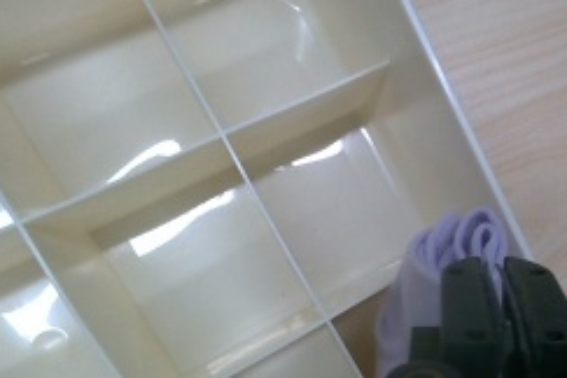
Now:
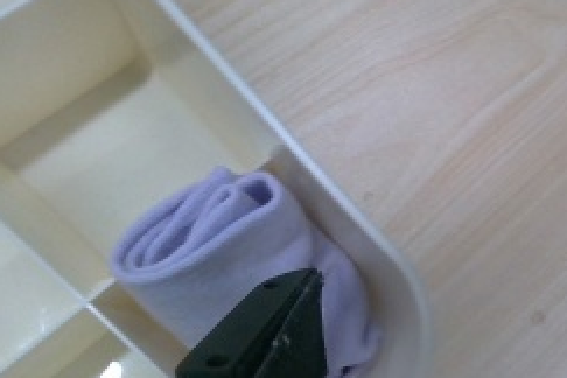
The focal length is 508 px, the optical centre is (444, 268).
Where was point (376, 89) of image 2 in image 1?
[530, 170]
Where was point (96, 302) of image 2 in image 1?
[335, 321]
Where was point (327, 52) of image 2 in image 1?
[501, 131]
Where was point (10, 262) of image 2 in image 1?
[231, 252]
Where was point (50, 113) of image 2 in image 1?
[288, 139]
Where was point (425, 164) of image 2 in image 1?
[553, 240]
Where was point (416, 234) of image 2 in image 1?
hidden
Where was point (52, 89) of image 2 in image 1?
[303, 126]
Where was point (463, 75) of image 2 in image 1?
out of view
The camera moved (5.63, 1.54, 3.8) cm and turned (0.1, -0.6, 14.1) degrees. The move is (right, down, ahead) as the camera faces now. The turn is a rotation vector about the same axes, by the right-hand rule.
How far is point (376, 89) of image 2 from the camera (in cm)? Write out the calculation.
Same point in image 1: (530, 170)
Lens distortion: small
Corrected for the turn = (530, 170) rotated by (-0.1, 0.6, -14.1) degrees = (509, 152)
Disparity in x = 509 - 376 = 133 px
Pixels from centre = 509 - 444 = 65 px
Depth = (focal length * move right - pixels from centre * move ahead) / disparity = (508 * 5.63 - 65 * 3.8) / 133 = (2860.04 - 247) / 133 = 2613.04 / 133 = 19.6 cm
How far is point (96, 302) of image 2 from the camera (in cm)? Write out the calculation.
Same point in image 1: (335, 321)
Lens distortion: small
Corrected for the turn = (335, 321) rotated by (-0.1, 0.6, -14.1) degrees = (357, 346)
Disparity in x = 357 - 96 = 261 px
Pixels from centre = 357 - 444 = -87 px
Depth = (focal length * move right - pixels from centre * move ahead) / disparity = (508 * 5.63 - (-87) * 3.8) / 261 = (2860.04 - (-330.6)) / 261 = 3190.64 / 261 = 12.2 cm
